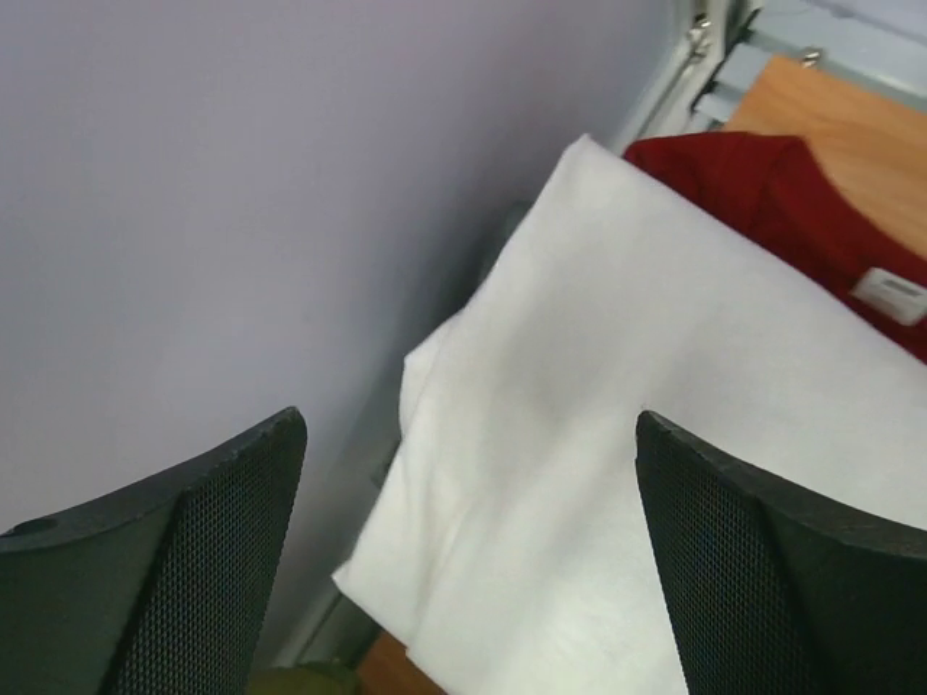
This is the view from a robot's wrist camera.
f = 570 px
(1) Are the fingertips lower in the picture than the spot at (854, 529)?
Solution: No
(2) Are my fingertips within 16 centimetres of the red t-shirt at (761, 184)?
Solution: No
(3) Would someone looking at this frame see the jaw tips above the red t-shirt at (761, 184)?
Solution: No
